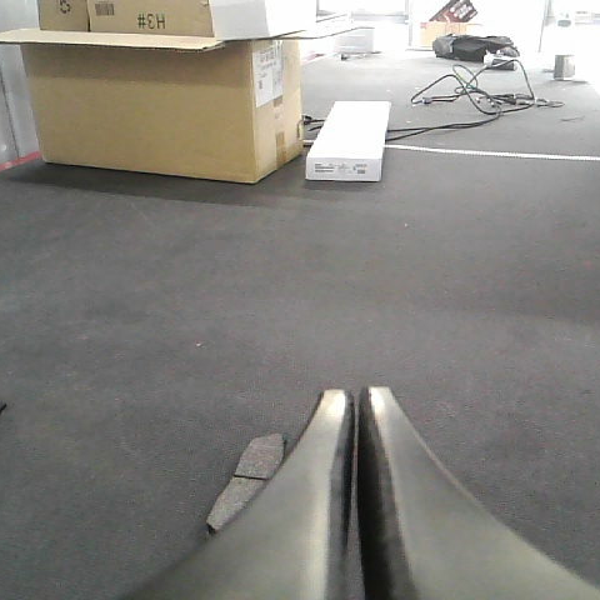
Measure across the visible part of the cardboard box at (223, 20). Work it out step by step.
True size ≈ 43.3 cm
Edges: (90, 20), (314, 20)
Size in pixels = 314 - 90 = 224 px
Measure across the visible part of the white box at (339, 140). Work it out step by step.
True size ≈ 13.4 cm
Edges: (316, 139), (383, 142)
Size in pixels = sqrt((383 - 316)^2 + (142 - 139)^2) = 67 px
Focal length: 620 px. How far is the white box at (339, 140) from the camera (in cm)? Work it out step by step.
Depth = focal length * true size / size in pixels = 620 * 13.4 / 67 = 124.0 cm
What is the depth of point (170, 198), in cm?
105.3
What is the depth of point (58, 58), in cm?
111.8
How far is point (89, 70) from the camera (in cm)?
111.3
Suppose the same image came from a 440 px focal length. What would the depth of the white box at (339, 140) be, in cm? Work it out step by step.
Depth = focal length * true size / size in pixels = 440 * 13.4 / 67 = 88.0 cm
